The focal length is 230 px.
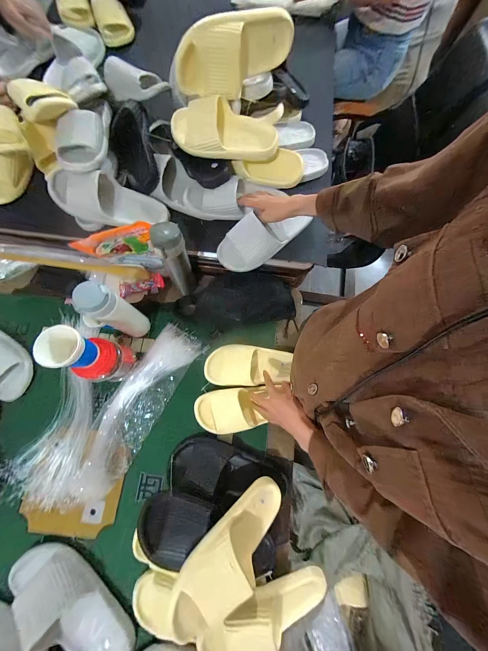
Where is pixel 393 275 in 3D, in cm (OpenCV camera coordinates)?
(14.5, -4.9, 22.2)

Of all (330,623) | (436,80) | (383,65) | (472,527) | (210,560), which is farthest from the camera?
(383,65)

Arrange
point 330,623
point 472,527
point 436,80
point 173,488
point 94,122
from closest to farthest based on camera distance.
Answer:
point 472,527, point 173,488, point 94,122, point 330,623, point 436,80

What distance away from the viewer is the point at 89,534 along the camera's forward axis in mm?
503

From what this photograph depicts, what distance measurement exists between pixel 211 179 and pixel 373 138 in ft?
2.539

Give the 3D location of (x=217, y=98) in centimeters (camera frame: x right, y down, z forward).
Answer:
(-5.4, -46.3, 46.8)

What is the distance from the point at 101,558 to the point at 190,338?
52.5cm

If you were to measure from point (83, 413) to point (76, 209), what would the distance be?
1.592 ft

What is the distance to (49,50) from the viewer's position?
708mm

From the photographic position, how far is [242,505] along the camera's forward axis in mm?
449

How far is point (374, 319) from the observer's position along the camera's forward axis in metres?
0.245

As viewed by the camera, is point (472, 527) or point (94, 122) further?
point (94, 122)

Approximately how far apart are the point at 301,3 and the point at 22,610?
184.5 centimetres

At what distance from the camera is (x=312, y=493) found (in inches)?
29.81

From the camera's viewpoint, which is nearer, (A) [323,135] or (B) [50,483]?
(B) [50,483]

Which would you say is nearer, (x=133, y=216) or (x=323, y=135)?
(x=133, y=216)

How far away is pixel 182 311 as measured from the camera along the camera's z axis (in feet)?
2.175

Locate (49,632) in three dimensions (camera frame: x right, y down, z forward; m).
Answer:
(-0.366, 0.578, 0.432)

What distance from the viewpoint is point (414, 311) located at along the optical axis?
0.669 feet

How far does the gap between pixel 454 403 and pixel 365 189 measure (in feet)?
1.164

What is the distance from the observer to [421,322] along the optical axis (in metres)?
0.199

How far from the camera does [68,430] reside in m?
0.557

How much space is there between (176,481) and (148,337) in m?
0.358
